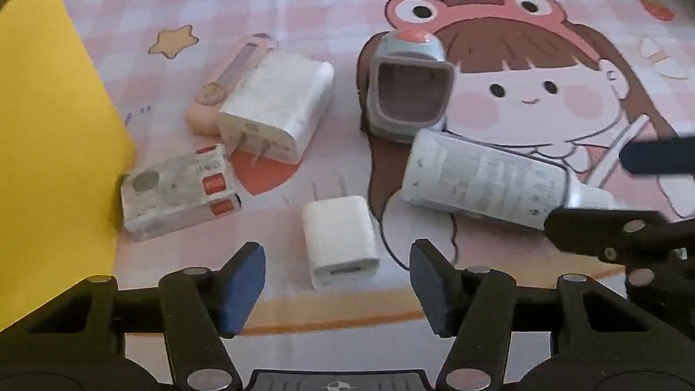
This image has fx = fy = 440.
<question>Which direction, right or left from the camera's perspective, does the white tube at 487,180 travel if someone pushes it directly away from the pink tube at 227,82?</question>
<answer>Right.</answer>
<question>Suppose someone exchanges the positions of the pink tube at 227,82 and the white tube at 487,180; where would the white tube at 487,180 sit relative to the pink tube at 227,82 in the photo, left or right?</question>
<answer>Left.</answer>
